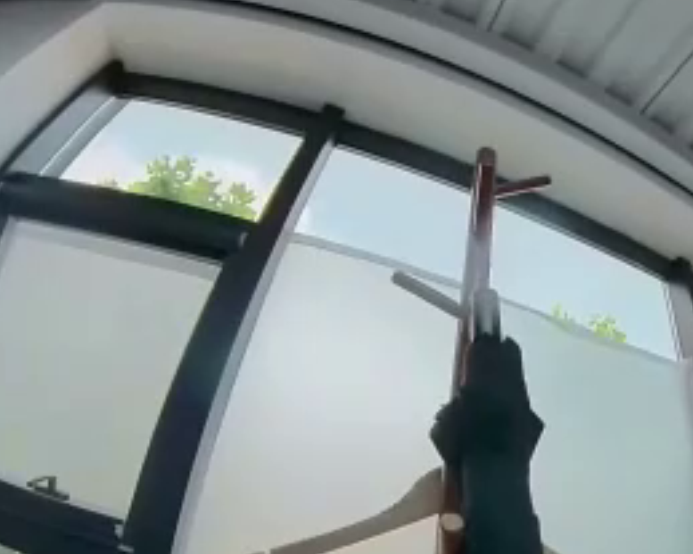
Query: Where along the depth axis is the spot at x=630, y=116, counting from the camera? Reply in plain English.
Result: I'd estimate 1.31 m.
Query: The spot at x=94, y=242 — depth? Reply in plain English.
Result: I'd estimate 1.19 m.
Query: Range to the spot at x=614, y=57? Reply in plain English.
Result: Maybe 1.28 m.
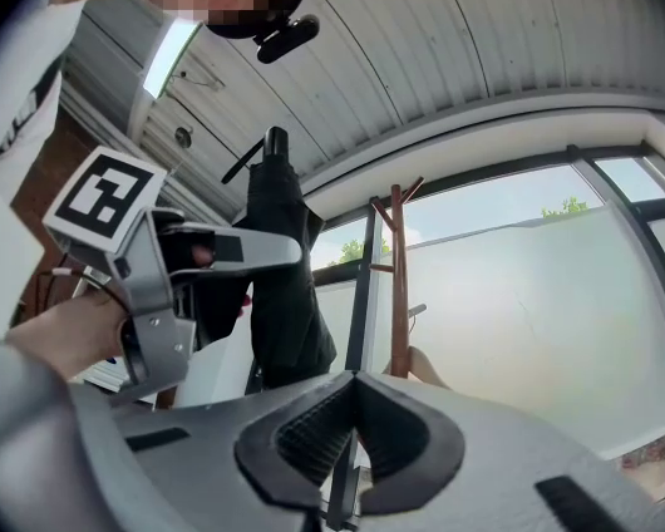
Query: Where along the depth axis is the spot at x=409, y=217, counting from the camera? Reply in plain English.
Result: I'd estimate 1.33 m.
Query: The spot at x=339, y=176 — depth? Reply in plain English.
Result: I'd estimate 1.56 m.
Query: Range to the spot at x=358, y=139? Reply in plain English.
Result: Maybe 1.43 m.
